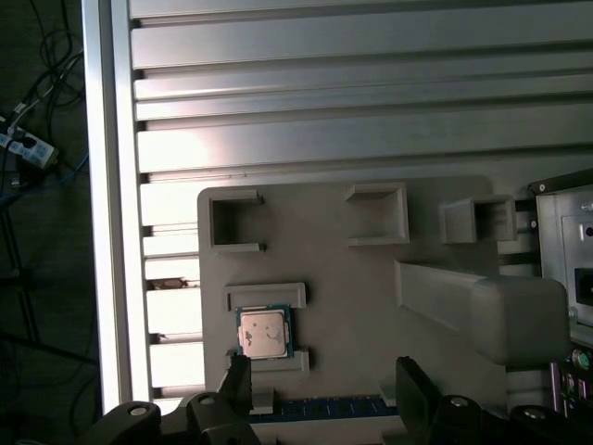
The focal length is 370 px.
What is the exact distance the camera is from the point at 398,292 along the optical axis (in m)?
0.266

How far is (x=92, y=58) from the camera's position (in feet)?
0.905

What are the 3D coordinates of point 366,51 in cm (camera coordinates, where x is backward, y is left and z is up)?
(-27.9, -5.4, 13.5)

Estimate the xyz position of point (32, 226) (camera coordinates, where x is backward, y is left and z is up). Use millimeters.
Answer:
(-1112, 809, 2)

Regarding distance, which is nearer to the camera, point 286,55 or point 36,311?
point 286,55

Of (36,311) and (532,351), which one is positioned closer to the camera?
(532,351)

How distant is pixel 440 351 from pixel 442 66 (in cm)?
21.5

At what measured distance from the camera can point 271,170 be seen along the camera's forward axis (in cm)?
27.7

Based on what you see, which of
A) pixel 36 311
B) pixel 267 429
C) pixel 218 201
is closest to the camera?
pixel 218 201

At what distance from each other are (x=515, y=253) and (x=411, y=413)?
0.683 feet

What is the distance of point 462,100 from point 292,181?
0.474 ft

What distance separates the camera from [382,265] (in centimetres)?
26.7

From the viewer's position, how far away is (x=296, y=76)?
0.912ft

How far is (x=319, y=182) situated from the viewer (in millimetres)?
276

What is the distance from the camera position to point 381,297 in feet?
0.872

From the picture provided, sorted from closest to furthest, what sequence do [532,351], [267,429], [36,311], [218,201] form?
1. [532,351]
2. [218,201]
3. [267,429]
4. [36,311]

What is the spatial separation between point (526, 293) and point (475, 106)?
20.1 centimetres

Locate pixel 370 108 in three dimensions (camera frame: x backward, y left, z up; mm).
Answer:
(-278, -56, 90)

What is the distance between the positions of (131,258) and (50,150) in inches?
41.77

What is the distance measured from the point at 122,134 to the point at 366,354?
243mm

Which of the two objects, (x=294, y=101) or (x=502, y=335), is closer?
(x=502, y=335)

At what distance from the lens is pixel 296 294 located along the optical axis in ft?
0.837

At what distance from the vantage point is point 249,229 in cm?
26.7
